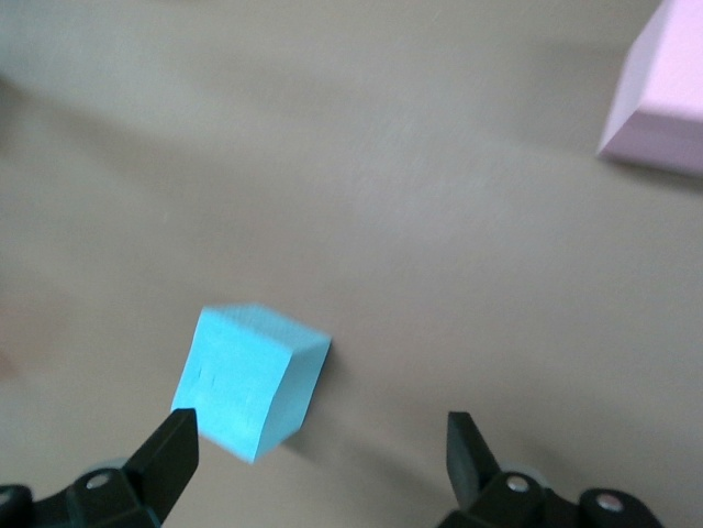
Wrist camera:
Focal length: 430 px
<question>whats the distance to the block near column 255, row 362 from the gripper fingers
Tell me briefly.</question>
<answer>From the fingertips, the distance to the block near column 255, row 362 comes to 77 millimeters.</answer>
